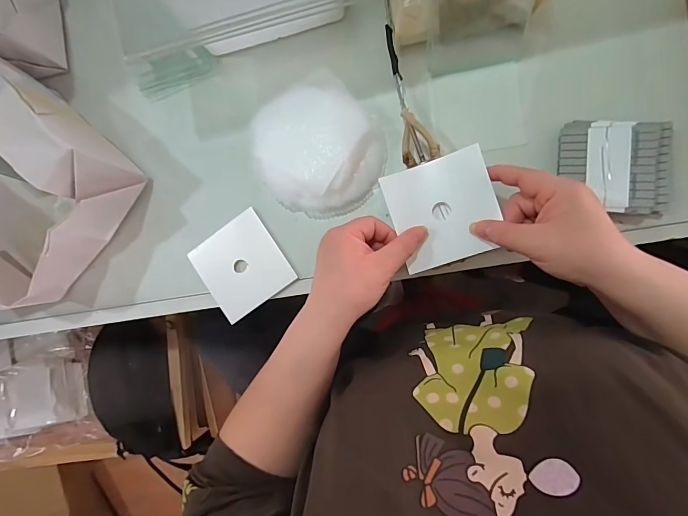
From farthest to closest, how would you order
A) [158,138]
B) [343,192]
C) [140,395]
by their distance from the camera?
1. [140,395]
2. [158,138]
3. [343,192]

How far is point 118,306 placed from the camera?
1.492 feet

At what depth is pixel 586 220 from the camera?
0.929 ft

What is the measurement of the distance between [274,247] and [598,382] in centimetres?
32.0

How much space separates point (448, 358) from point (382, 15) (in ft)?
1.179

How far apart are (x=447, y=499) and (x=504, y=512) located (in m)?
0.030

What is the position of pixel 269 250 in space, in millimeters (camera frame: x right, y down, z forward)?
(-86, -8, 431)

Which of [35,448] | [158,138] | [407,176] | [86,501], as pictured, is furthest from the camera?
[86,501]

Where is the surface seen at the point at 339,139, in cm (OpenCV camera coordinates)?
(-0.5, -12.4, 39.2)

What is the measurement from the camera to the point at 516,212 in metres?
0.332

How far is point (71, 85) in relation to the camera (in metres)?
0.483

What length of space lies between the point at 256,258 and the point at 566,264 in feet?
1.008

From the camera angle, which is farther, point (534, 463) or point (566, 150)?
point (566, 150)

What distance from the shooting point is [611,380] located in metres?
0.238

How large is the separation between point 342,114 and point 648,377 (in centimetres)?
33.2

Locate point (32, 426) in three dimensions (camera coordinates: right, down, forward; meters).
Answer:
(-0.570, 0.309, 0.688)

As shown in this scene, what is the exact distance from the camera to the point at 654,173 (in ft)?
1.133

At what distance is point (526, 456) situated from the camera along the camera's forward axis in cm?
22.3

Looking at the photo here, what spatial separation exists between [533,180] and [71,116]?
49.1 centimetres

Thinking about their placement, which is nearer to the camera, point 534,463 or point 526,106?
point 534,463

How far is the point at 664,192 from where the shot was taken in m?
0.351

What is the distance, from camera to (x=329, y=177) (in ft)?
1.299

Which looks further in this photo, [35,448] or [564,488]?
[35,448]
